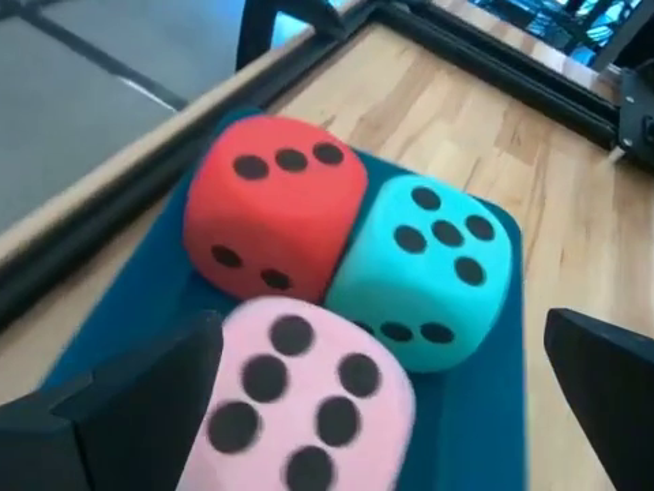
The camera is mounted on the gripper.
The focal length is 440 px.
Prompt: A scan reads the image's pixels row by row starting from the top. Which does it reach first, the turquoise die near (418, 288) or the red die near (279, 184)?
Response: the red die

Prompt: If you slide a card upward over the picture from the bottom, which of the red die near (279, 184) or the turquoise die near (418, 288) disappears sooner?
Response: the turquoise die

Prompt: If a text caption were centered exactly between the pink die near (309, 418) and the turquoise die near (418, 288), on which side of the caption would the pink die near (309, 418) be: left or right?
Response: left

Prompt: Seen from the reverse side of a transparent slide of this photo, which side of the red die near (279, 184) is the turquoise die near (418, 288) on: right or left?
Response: left

